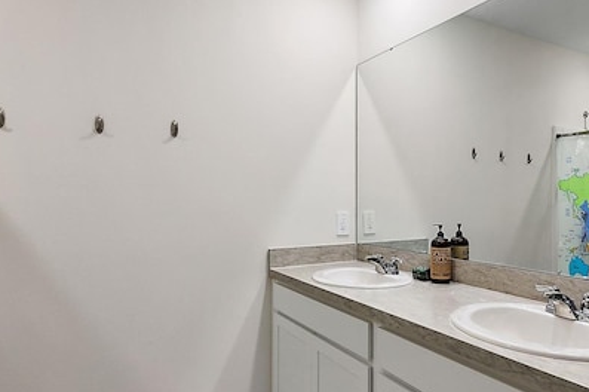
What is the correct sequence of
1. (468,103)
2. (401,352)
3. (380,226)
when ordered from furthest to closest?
1. (380,226)
2. (468,103)
3. (401,352)

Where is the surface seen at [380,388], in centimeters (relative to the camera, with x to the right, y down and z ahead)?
(28, 61, 131)

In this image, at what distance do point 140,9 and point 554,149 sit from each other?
68.8 inches

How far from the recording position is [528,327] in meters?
1.22

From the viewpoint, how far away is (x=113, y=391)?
1.86 metres

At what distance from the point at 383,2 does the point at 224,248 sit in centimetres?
146

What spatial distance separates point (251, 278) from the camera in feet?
6.91

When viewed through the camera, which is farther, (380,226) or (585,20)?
(380,226)

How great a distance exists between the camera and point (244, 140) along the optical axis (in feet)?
6.92

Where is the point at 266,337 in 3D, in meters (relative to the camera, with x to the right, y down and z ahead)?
(-0.13, 0.71, 2.14)

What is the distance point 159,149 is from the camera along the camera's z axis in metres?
1.96

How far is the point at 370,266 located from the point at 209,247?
80cm

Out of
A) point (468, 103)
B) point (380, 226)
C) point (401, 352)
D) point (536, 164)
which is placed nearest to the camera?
point (401, 352)

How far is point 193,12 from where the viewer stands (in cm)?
204

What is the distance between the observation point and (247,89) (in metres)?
2.12

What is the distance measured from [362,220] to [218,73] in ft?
3.41

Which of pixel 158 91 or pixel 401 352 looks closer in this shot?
pixel 401 352

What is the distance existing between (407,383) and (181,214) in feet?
4.02

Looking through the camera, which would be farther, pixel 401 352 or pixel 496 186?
pixel 496 186

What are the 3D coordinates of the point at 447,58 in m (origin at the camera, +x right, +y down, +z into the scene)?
(0.68, -0.60, 1.84)

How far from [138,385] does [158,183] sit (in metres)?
0.87

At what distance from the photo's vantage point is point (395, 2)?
2.11 meters

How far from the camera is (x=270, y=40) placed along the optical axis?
2.18 metres
